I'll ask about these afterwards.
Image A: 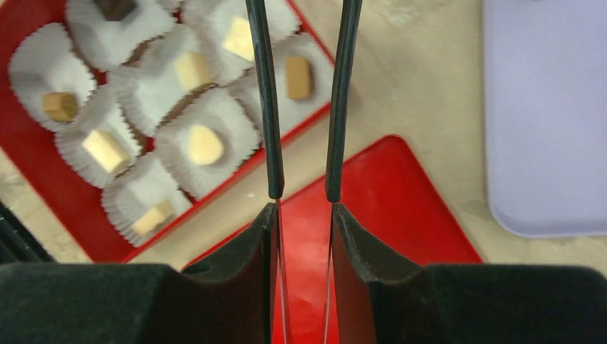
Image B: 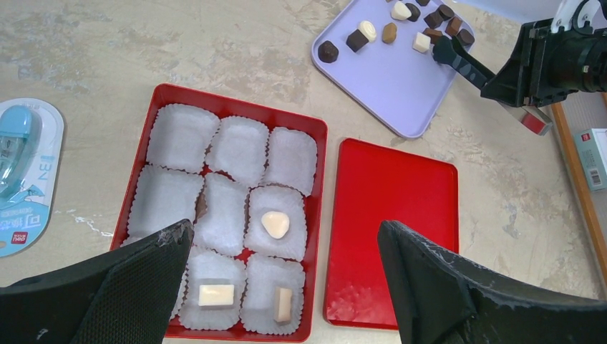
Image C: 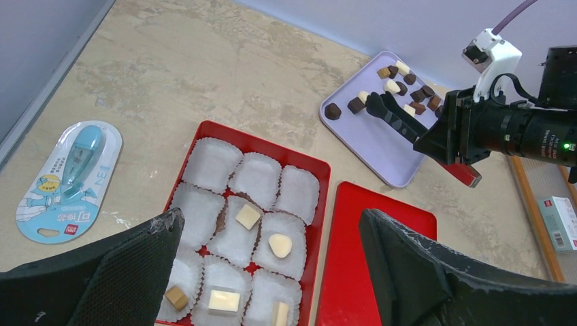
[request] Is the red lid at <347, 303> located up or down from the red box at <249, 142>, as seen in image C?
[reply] down
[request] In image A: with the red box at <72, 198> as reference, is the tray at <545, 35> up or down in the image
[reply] up
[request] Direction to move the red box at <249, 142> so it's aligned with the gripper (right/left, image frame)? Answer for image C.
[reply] right
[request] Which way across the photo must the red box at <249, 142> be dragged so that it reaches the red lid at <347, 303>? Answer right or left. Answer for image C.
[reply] right
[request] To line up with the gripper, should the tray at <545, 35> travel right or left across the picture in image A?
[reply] left
